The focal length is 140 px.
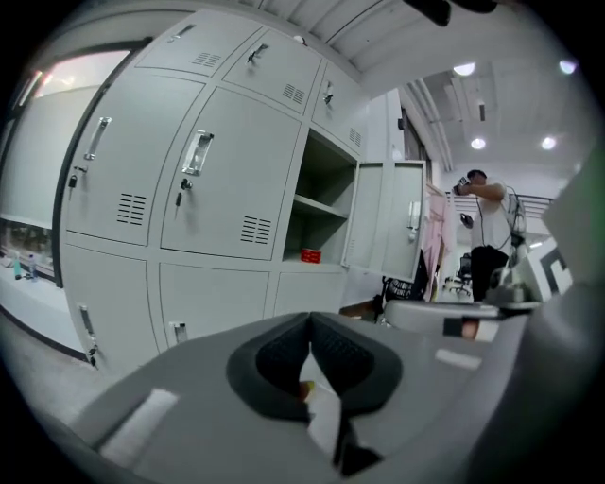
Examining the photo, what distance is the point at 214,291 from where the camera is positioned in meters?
0.29

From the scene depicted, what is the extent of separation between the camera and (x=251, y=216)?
0.32 meters

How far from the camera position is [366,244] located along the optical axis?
47.7cm

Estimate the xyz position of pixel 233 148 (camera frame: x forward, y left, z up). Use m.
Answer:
(0.274, 0.164, 0.215)

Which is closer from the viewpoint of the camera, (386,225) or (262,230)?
(262,230)

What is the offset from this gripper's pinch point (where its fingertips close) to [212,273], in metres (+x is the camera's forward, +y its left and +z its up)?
(0.176, 0.216, -0.017)

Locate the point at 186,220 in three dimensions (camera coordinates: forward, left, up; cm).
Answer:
(24.6, 24.4, 4.5)

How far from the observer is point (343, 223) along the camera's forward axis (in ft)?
1.96

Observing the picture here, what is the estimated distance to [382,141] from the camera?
4.433 feet

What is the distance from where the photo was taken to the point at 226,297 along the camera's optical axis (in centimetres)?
30.8

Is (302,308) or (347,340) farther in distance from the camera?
(302,308)

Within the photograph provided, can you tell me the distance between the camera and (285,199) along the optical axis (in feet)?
1.20

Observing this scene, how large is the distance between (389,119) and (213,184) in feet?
7.88

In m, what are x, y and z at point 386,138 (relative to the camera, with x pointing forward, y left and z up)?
(1.395, -1.009, 1.287)

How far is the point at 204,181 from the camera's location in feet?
0.84

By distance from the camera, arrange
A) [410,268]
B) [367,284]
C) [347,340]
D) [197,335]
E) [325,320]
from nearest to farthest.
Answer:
[347,340]
[325,320]
[197,335]
[410,268]
[367,284]

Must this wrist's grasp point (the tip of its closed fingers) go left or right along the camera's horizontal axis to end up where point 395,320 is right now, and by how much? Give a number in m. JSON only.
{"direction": "right", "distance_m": 0.059}

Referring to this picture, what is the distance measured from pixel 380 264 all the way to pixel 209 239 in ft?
1.61

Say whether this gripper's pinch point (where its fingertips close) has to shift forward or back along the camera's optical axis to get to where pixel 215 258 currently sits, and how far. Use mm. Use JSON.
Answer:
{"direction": "forward", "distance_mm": 177}

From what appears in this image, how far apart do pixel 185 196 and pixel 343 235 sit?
1.778 feet

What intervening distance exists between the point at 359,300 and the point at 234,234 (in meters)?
1.46

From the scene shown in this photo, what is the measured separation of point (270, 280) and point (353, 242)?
0.32m

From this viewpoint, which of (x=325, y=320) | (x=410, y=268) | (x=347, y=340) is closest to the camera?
(x=347, y=340)

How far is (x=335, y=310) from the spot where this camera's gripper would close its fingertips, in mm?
481

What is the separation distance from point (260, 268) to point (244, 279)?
0.05m

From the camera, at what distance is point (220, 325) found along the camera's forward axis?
30.3cm

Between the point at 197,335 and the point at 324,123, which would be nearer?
the point at 197,335
